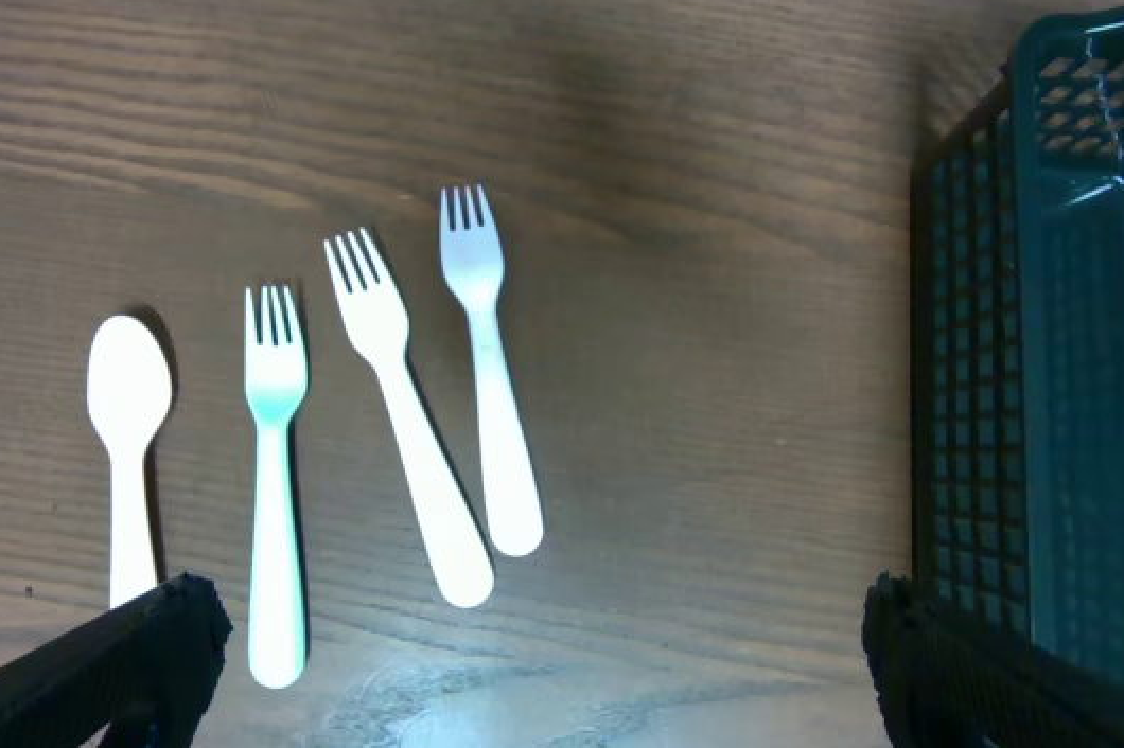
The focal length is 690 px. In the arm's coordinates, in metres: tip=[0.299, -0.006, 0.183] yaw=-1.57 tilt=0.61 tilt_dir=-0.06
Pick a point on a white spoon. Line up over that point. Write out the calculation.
White spoon: pixel (130, 369)
Where the gripper would land: (513, 522)
Error right in the image: about -0.160 m
Error up in the image: about 0.060 m
Image right, in the arm's axes = (cos(yaw), sin(yaw)) = (cos(-1.57), sin(-1.57)) = (0.001, -1.000)
Image up, in the arm's axes = (-sin(yaw), cos(yaw)) = (1.000, 0.001)
Move = error right * image right + error up * image up = -0.160 * (0.001, -1.000) + 0.060 * (1.000, 0.001) = (0.060, 0.160) m
Target = tip + move = (0.299, -0.006) + (0.060, 0.160) = (0.359, 0.154) m
Distance to move = sqrt(0.060^2 + 0.160^2) = 0.171 m
Lined up to begin with (within 0.02 m)? 0.171 >= 0.02, so no
